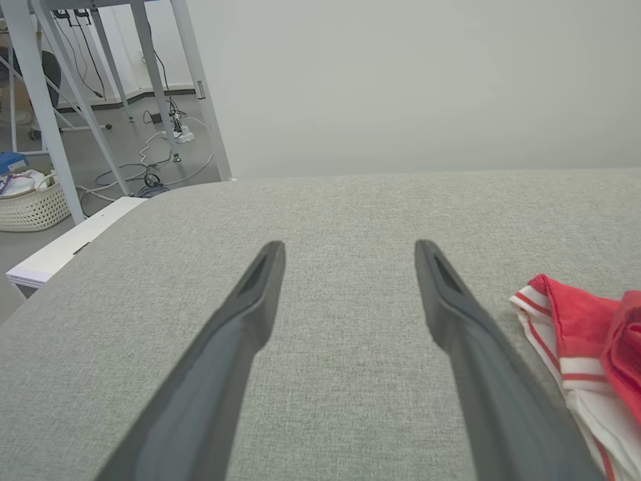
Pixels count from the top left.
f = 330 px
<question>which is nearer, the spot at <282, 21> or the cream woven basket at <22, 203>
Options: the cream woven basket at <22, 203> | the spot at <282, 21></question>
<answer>the spot at <282, 21></answer>
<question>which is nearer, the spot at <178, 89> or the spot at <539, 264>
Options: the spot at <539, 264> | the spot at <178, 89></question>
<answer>the spot at <539, 264></answer>
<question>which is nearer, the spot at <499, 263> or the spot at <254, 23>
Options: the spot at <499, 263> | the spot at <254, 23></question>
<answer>the spot at <499, 263></answer>
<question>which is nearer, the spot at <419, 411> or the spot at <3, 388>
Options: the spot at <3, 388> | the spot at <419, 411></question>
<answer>the spot at <419, 411></answer>
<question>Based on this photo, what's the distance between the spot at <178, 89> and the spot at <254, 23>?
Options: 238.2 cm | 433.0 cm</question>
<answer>238.2 cm</answer>
